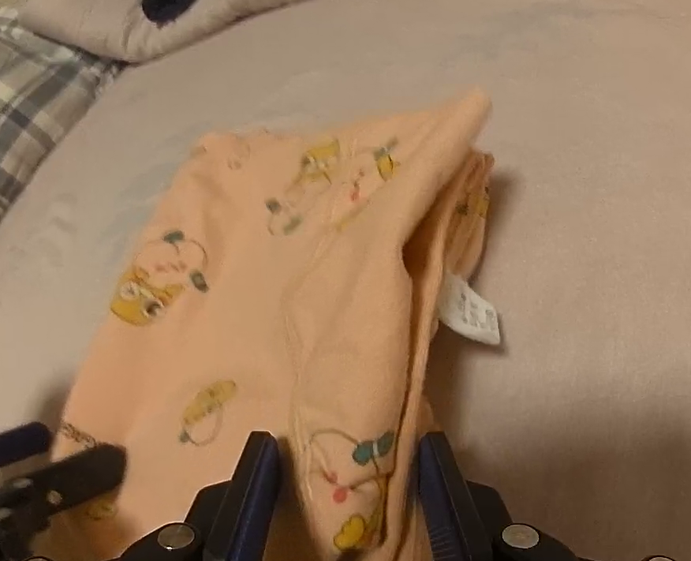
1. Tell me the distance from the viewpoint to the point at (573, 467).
About 10.7 cm
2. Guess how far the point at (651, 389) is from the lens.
About 11.0 cm
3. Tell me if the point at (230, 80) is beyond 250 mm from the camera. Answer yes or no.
Yes
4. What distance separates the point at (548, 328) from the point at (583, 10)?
About 21.7 cm
